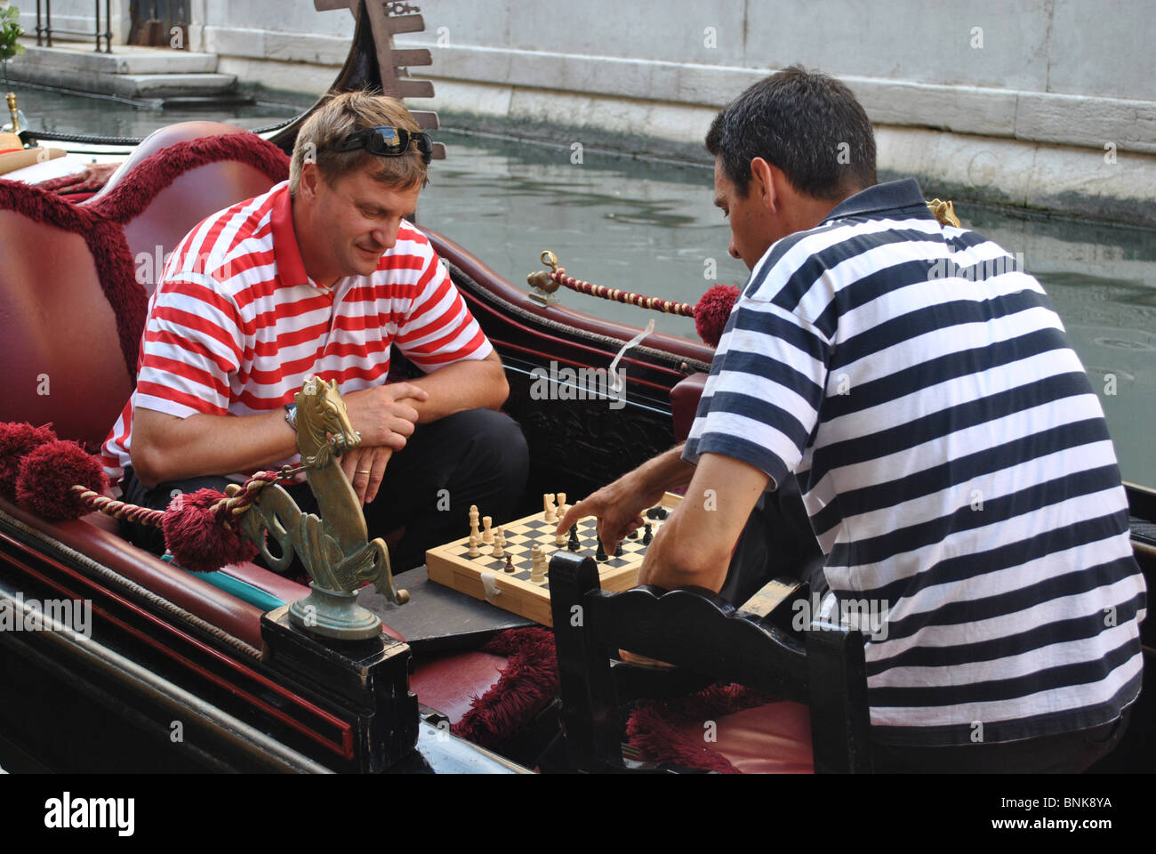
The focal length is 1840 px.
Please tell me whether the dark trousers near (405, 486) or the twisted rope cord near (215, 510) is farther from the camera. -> the dark trousers
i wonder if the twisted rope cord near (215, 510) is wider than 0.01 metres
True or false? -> true
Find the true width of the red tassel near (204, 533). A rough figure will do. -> 0.1 metres
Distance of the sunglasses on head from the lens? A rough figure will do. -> 2.4 metres
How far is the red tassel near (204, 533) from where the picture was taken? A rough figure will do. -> 2.0 metres
